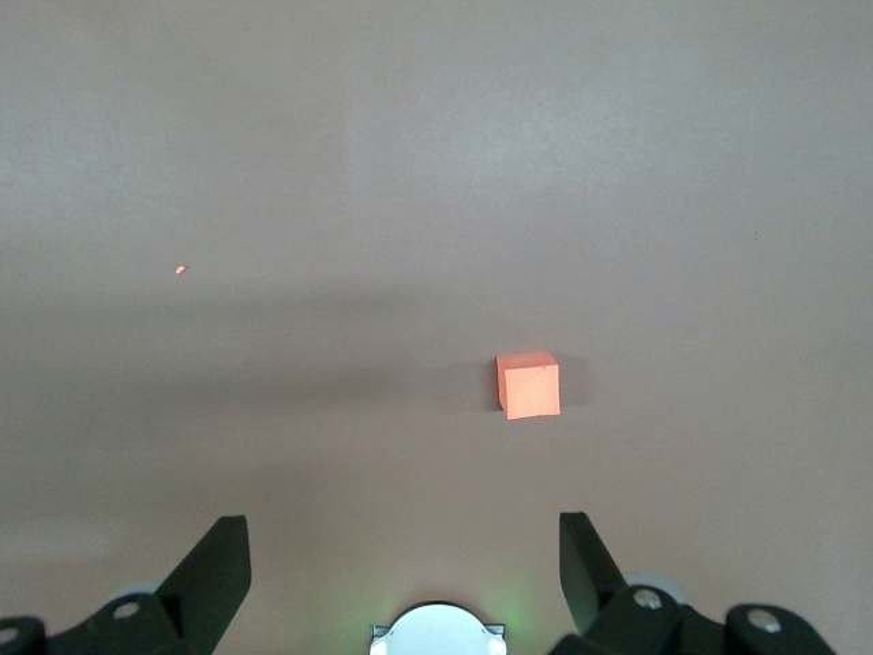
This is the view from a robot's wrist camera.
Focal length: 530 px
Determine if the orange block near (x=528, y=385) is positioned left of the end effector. No.
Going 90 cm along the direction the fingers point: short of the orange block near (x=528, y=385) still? No.
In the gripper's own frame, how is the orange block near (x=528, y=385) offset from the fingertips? Right by 11.5 cm, down by 5.3 cm, forward by 42.9 cm.
